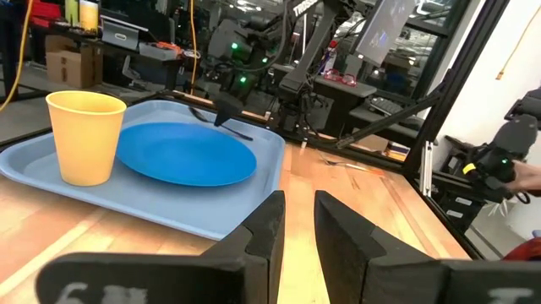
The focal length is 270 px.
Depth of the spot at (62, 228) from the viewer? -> 29.8cm
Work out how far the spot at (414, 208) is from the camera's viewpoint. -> 60.9cm
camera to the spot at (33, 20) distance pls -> 178.8cm
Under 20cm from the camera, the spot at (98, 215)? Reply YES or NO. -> NO
